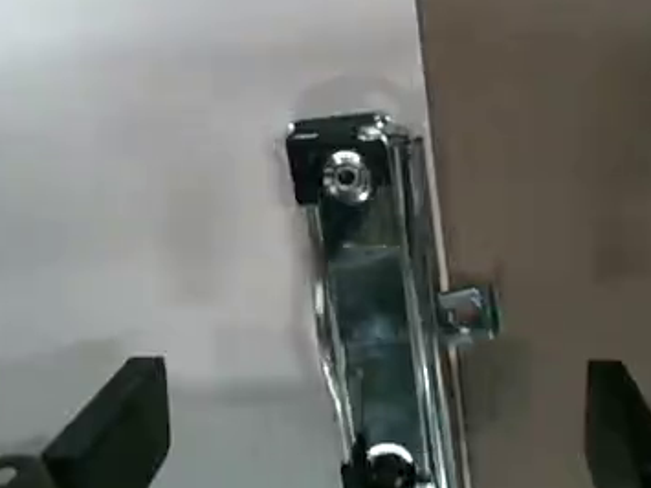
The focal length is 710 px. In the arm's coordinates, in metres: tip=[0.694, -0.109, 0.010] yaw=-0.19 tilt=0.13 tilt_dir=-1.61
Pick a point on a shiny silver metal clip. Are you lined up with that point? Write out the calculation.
Shiny silver metal clip: at (375, 314)
Where the gripper would land: (382, 367)
Offset right in the image ≈ -0.001 m
Offset up in the image ≈ 0.013 m
Image right, in the arm's axes = (cos(yaw), sin(yaw)) = (cos(-0.19), sin(-0.19)) = (0.982, -0.189)
Image up, in the arm's axes = (-sin(yaw), cos(yaw)) = (0.189, 0.982)
Move = offset right × image right + offset up × image up = -0.001 × (0.982, -0.189) + 0.013 × (0.189, 0.982) = (0.001, 0.013) m
Target = tip + move = (0.694, -0.109) + (0.001, 0.013) = (0.695, -0.096) m
Distance to move = √(0.001² + 0.013²) = 0.013 m
Lined up (within 0.02 m)? 0.013 < 0.02, so yes
